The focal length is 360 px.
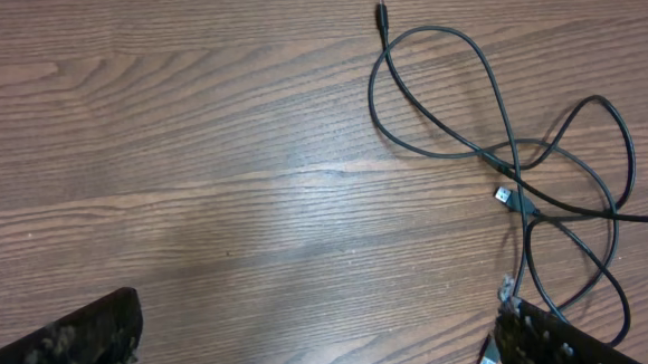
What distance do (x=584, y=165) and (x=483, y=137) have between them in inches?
4.52

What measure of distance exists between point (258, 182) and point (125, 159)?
0.115 metres

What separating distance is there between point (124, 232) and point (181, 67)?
153mm

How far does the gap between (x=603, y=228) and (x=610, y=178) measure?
54 mm

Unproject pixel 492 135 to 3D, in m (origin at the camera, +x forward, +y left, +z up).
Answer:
(0.366, -0.170, 0.047)

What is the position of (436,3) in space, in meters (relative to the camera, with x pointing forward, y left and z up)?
(0.370, -0.115, 0.183)

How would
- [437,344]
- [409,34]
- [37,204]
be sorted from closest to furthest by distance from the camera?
[37,204] < [437,344] < [409,34]

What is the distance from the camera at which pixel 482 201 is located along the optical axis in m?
0.357

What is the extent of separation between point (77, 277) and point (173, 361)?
0.347 ft

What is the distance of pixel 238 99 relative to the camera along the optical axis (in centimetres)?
33.2

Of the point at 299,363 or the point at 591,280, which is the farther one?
the point at 591,280

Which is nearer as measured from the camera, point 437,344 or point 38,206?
point 38,206

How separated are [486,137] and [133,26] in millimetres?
350

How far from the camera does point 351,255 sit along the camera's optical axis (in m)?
0.334

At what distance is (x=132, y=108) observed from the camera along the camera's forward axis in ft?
1.041

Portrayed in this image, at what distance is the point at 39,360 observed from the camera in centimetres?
6.2

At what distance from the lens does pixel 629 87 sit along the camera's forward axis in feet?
1.298

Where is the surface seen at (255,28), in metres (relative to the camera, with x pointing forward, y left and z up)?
(0.340, 0.064, 0.144)

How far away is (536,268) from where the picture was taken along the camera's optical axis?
0.361m

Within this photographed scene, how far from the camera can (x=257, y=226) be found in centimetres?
32.4

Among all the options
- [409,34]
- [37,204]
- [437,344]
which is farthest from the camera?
[409,34]

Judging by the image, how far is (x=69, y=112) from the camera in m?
0.310

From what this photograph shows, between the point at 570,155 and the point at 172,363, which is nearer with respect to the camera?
the point at 172,363
